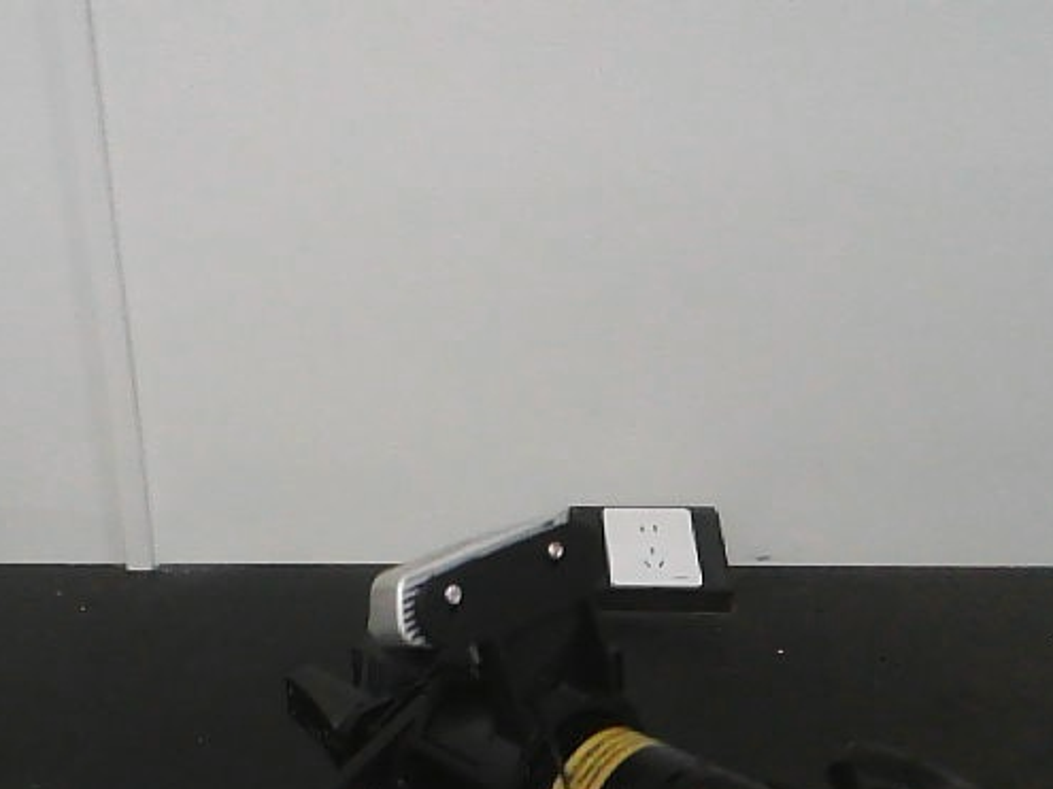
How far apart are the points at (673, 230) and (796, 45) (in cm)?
17.5
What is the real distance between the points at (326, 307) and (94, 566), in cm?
36.3
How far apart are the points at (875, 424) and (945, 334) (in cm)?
10.3
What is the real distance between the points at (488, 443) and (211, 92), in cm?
40.4
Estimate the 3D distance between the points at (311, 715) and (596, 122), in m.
0.664
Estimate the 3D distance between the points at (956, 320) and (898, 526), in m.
0.212
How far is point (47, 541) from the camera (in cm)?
107.8
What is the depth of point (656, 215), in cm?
93.4
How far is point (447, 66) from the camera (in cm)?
88.0
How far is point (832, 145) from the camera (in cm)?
90.8
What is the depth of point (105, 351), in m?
0.971
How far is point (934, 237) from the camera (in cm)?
93.9
